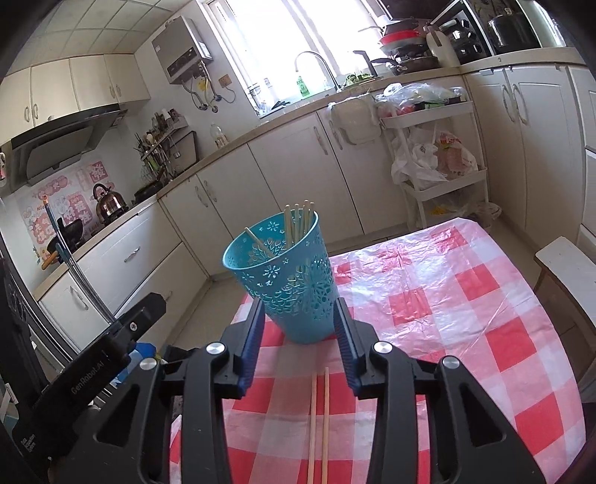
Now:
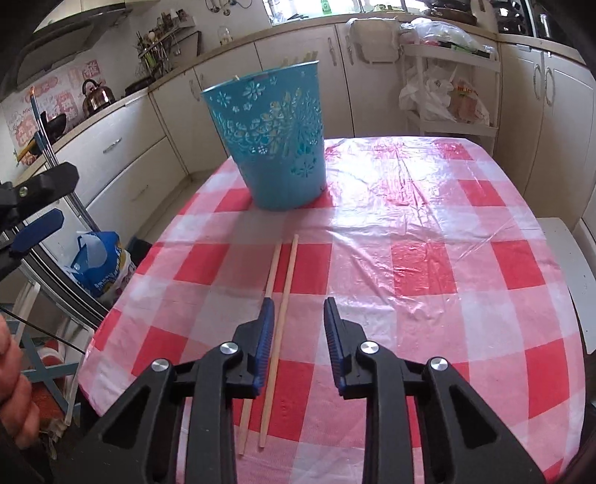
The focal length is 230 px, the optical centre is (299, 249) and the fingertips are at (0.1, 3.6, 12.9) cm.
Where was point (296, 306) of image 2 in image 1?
[334, 423]
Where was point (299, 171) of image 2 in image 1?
[320, 316]
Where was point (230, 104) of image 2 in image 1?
[254, 281]
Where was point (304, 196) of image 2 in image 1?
[328, 330]
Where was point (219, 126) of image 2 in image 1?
[248, 291]
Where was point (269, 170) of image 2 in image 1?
[295, 319]
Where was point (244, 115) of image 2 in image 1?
[268, 288]
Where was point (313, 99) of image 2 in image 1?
[320, 260]
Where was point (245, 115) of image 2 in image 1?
[268, 288]
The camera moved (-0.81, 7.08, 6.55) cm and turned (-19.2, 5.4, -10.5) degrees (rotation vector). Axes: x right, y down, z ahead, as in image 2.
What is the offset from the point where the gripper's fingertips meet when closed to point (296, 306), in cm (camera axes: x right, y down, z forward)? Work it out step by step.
In image 1: (334, 423)
Lens distortion: too large to triangulate
Estimated depth ~ 17.7 cm
Right of the camera = (x - centre x) * depth / focal length = (296 - 299) * 17.7 / 230 = -0.2 cm
Down from the camera = (y - centre y) * depth / focal length = (306 - 249) * 17.7 / 230 = 4.4 cm
From the fingertips = (right, down, depth) - fingertips = (-0.2, 4.4, 17.7) - (0.1, 3.6, 12.9) = (-0.3, 0.8, 4.8) cm
Would closing now pinch that exact spot? no
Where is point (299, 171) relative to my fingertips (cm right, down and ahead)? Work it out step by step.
In image 1: (320, 316)
Lens distortion: too large to triangulate
Estimated depth ~ 23.2 cm
Right of the camera ~ 0.0 cm
Down from the camera ~ -8.1 cm
From the fingertips = (right, down, depth) - fingertips = (0.0, -8.1, 23.2) - (0.1, 3.6, 12.9) = (-0.1, -11.7, 10.3) cm
Would closing now pinch that exact spot? no
